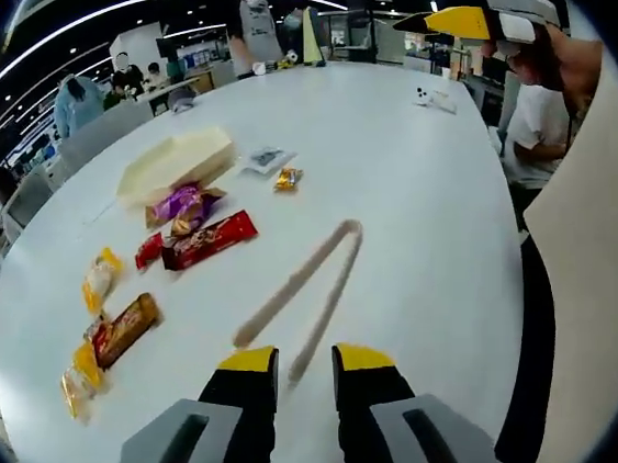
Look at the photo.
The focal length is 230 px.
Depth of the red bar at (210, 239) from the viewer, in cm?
20.0 centimeters.
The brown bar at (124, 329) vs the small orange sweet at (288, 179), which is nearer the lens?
The brown bar.
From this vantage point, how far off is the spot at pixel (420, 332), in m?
0.140 meters.
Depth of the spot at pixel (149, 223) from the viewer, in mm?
231 millimeters.
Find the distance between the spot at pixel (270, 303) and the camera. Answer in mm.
166 millimeters.
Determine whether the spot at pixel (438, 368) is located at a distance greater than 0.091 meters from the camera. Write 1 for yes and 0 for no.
1
